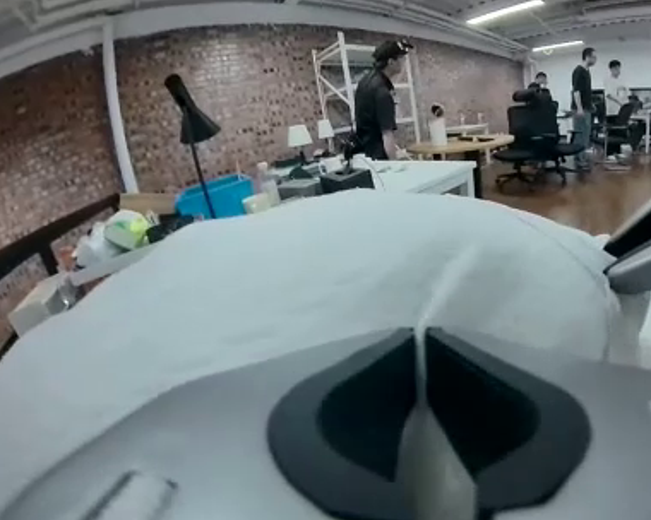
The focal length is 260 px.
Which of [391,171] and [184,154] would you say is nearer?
[391,171]

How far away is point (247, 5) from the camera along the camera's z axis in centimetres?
206.4

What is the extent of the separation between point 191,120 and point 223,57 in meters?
2.345

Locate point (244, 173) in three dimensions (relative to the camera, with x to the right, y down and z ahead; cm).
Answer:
(-89.3, -87.6, 273.5)

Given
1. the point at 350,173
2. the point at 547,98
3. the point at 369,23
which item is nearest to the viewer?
the point at 350,173

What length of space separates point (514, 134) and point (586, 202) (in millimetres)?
1346

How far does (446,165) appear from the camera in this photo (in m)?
1.066

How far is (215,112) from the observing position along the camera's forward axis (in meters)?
2.414

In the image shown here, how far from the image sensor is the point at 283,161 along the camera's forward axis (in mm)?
2395

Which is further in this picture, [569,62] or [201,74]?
[569,62]

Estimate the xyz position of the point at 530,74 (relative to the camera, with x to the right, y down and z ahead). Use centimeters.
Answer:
(470.0, -443.0, 384.9)

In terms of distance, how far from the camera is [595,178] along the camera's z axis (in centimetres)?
199.5

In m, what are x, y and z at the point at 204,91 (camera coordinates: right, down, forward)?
(-1.319, -1.580, 2.303)

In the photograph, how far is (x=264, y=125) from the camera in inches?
104.71

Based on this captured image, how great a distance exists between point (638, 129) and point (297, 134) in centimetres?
541.5

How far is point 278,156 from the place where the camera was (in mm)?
2824

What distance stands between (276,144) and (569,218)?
3.092m

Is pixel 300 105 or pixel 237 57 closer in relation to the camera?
pixel 237 57

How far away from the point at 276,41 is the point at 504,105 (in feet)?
17.484

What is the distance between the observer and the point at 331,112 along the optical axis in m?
2.875

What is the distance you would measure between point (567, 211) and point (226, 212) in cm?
267.6

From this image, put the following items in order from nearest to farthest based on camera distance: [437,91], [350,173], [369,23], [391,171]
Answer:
[350,173] < [391,171] < [369,23] < [437,91]

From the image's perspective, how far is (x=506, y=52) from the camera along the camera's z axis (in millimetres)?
3733
